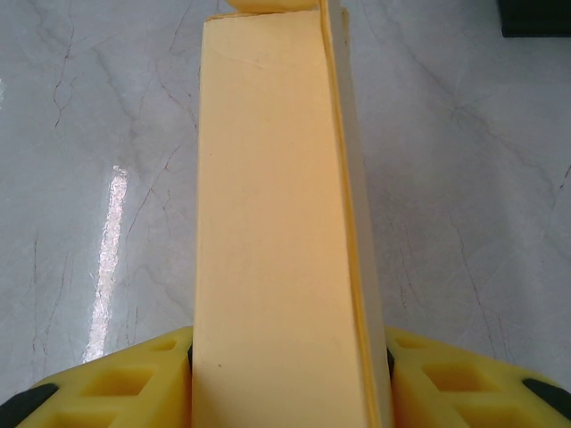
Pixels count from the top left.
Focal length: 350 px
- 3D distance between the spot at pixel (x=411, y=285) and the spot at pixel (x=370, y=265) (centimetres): 10.5
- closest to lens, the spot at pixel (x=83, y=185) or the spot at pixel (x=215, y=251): spot at pixel (x=215, y=251)
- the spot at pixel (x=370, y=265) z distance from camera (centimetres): 8.2
